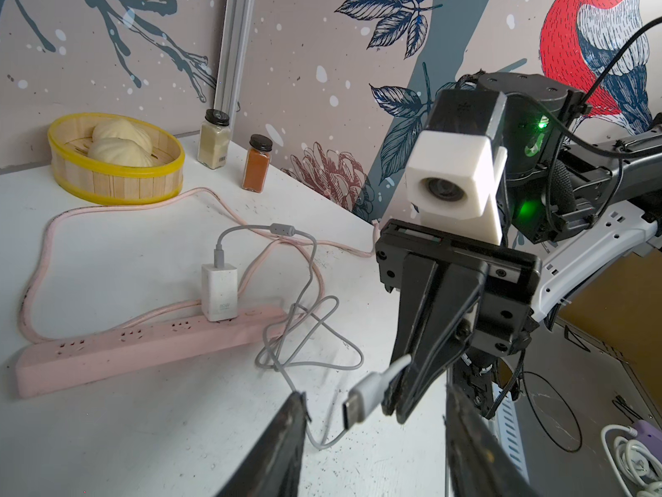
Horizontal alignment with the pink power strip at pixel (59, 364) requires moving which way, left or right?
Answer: Left.
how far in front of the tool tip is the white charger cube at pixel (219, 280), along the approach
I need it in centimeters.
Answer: 20.6 centimeters.
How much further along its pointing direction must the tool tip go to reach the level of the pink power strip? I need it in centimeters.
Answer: 10.5 centimeters.
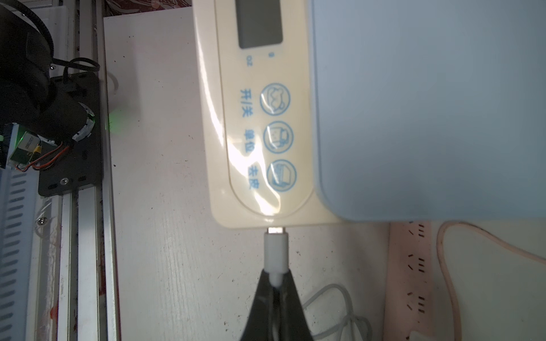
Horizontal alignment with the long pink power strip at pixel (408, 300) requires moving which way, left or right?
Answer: Right.
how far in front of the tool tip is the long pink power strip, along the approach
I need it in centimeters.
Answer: 7.9 centimeters.
